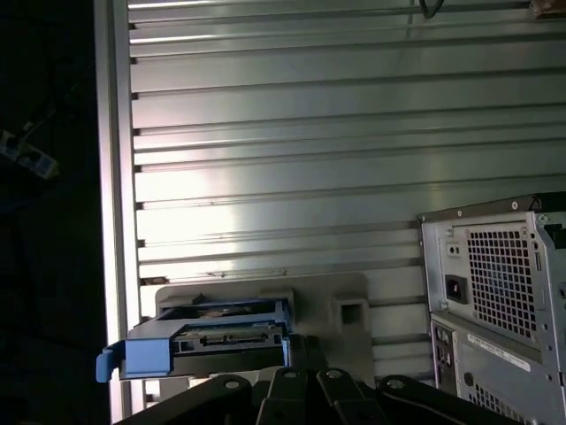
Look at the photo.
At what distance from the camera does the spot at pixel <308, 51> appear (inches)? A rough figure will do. 15
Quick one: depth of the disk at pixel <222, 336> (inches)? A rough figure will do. 8
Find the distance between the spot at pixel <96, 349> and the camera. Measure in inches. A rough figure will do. 45
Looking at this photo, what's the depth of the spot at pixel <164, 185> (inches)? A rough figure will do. 15
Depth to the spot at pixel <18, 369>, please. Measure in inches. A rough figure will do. 45
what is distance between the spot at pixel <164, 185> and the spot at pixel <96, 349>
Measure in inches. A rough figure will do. 41
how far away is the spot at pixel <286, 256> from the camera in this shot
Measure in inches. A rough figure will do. 14
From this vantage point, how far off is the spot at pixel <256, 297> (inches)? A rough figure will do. 14
